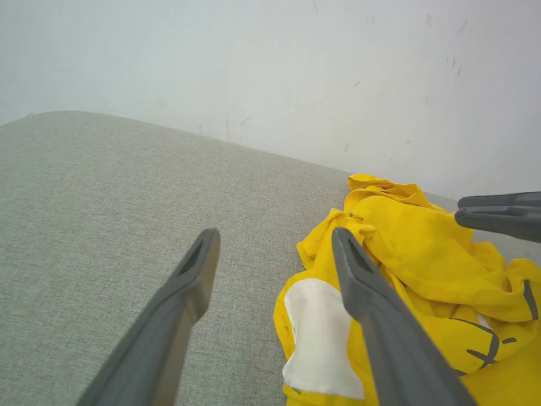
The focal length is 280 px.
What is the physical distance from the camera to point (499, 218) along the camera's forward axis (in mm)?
142

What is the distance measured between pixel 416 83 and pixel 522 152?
295mm

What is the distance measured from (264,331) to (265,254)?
6.9 cm

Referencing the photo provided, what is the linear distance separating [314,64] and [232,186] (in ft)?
1.081

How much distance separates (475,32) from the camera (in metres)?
0.457

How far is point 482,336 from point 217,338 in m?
0.177

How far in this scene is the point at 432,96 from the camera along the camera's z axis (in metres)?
0.522

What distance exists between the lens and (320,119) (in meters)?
0.568

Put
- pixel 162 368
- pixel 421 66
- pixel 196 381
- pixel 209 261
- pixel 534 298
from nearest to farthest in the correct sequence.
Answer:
pixel 162 368 → pixel 209 261 → pixel 196 381 → pixel 534 298 → pixel 421 66

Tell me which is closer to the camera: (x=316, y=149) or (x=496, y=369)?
(x=496, y=369)

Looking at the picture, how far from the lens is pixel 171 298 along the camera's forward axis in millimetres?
75

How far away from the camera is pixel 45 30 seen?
528 mm

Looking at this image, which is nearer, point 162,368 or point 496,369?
point 162,368

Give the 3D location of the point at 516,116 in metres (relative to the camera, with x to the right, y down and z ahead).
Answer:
(0.497, -0.175, 0.522)

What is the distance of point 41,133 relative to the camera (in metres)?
0.372

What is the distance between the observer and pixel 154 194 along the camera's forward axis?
0.953ft

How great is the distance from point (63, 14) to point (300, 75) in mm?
454

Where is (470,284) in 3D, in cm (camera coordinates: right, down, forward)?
(16.1, 6.6, 21.7)

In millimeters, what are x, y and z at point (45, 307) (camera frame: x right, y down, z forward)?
(-145, 67, 184)

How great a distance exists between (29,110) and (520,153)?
3.545ft

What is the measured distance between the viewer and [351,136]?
58.0cm

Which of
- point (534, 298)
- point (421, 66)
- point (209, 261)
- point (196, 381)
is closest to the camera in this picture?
point (209, 261)

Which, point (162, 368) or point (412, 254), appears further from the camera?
point (412, 254)
